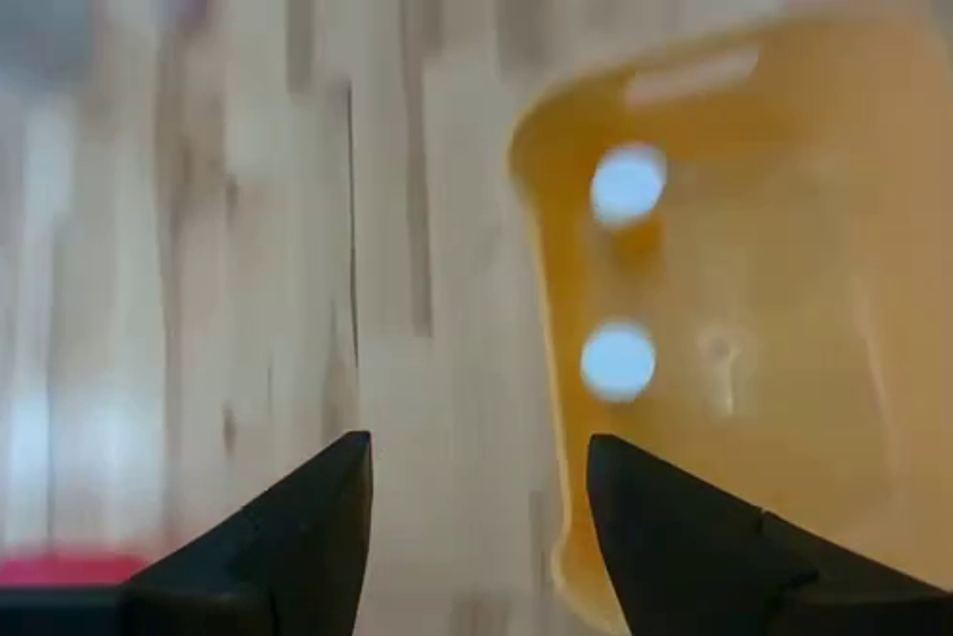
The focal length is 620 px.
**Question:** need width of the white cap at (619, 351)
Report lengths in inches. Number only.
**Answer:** 1.0

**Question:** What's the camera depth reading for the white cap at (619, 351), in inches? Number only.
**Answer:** 8.9

